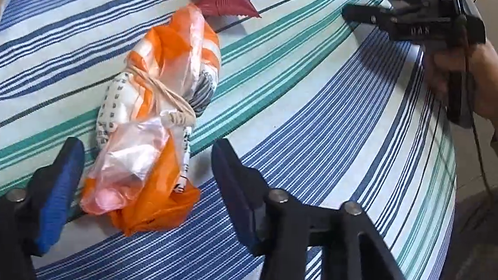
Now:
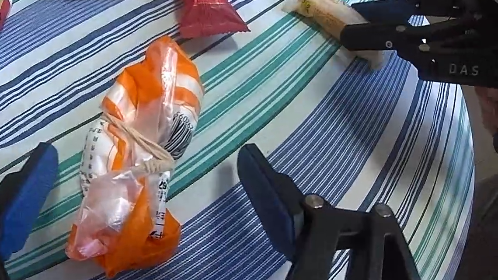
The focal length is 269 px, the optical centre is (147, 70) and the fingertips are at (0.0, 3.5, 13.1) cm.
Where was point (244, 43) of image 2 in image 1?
[252, 31]
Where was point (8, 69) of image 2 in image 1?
[20, 26]
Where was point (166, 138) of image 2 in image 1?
[191, 93]
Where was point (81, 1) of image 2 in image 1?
out of view
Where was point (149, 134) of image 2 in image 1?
[175, 87]
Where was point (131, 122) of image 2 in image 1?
[156, 76]
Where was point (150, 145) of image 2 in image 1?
[175, 98]
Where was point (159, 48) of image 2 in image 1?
[188, 11]
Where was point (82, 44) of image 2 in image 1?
[99, 11]
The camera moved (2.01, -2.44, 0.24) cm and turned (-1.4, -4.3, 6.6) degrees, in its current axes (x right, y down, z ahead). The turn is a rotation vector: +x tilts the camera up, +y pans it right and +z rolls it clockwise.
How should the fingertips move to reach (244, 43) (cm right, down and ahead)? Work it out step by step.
Same point in image 1: (252, 31)
Lens distortion: too large to triangulate
Depth ≈ 17.3 cm
Right of the camera ≈ 6.6 cm
Down from the camera ≈ -1.8 cm
Offset = (right, down, depth) − fingertips = (6.6, -1.8, 17.3) − (0.0, 3.5, 13.1) = (6.6, -5.3, 4.2) cm
Would the fingertips close on that exact spot? no
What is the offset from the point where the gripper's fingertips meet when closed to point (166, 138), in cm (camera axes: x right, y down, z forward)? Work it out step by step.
Same point in image 1: (191, 93)
Lens distortion: small
With the camera's turn undone = (191, 93) rotated by (1.4, 4.3, -6.6) degrees = (214, 80)
Shift in y = 80 − 138 = -58 px
Pixels from centre = 80 − 70 = 10 px
Depth = (focal length × move down − pixels from centre × move ahead) / shift = (269 × (-2.44) − 10 × 0.24) / (-58) = (-656.36 − 2.4) / (-58) = -658.76 / (-58) = 11.4 cm
Right of the camera = (x − centre x) × depth / focal length = (166 − 147) × 11.4 / 269 = 0.8 cm
Down from the camera = (y − centre y) × depth / focal length = (138 − 70) × 11.4 / 269 = 2.9 cm
Offset = (right, down, depth) − fingertips = (0.8, 2.9, 11.4) − (0.0, 3.5, 13.1) = (0.8, -0.6, -1.7) cm
Would the fingertips close on that exact spot? yes
